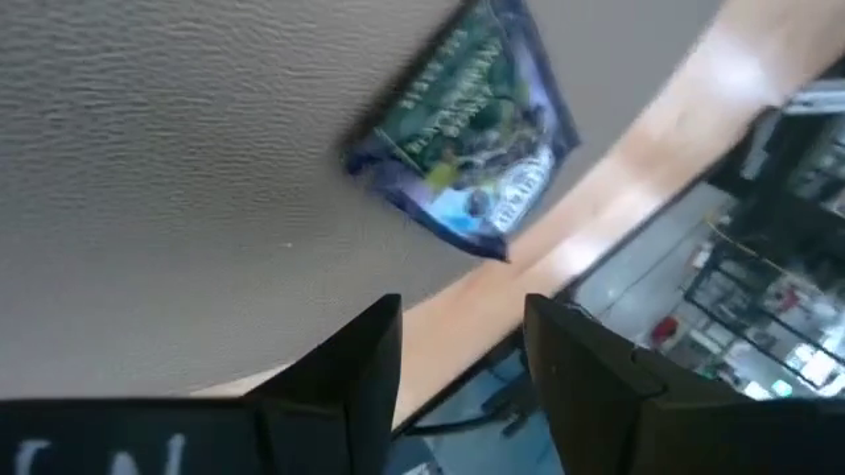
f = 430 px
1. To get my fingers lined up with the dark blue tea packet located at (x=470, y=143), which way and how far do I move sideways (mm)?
3 mm right
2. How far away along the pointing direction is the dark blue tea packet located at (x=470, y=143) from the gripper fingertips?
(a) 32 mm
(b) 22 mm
(a)
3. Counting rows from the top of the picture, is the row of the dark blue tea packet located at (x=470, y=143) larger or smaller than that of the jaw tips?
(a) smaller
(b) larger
(a)
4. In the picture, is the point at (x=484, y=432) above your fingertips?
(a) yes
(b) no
(b)
